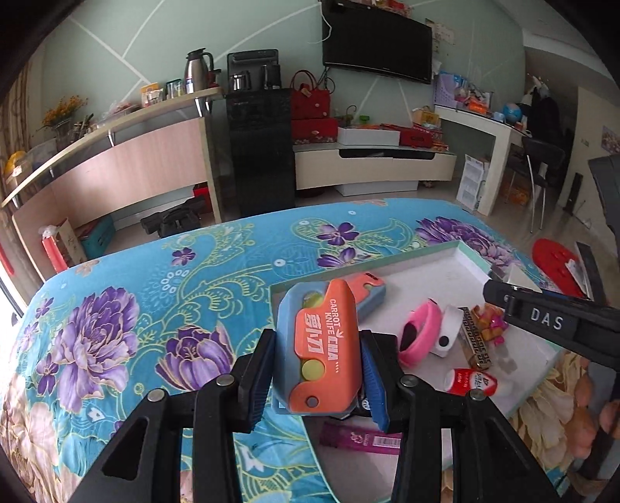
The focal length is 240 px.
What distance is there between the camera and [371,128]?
128.9cm

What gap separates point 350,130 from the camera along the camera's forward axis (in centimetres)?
122.0

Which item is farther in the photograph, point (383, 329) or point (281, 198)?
point (281, 198)

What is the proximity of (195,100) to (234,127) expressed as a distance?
0.30m

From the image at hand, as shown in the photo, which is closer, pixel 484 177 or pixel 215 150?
pixel 215 150

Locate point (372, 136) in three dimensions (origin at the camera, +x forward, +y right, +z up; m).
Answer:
(1.271, 0.359, 0.851)

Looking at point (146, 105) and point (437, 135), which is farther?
point (437, 135)

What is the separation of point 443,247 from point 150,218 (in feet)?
4.39

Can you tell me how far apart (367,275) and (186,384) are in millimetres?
230

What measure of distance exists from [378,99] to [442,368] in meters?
1.87

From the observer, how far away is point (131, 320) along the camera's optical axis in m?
0.24

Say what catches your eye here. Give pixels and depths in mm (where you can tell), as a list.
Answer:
- blue flowered cloth (155, 302): 264 mm
- white tray (465, 252): 307 mm
- pink ring (421, 335)
- purple packet (360, 439): 147 mm
- patterned box (475, 344): 194 mm

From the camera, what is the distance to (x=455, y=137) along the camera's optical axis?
5.452ft

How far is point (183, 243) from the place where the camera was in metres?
0.35

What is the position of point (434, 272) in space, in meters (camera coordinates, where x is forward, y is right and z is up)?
(0.302, 0.167, 0.001)

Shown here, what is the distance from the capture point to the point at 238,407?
0.07 metres

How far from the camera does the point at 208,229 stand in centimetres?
38.7

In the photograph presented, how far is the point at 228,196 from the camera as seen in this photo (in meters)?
1.36
